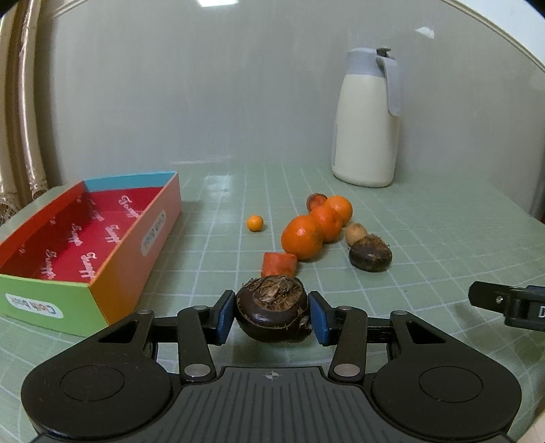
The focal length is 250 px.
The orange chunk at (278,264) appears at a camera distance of 9 inches.
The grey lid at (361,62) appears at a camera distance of 14 inches.
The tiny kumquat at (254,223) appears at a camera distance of 12 inches.
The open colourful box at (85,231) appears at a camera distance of 11 inches.
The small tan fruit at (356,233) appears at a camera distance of 10 inches.
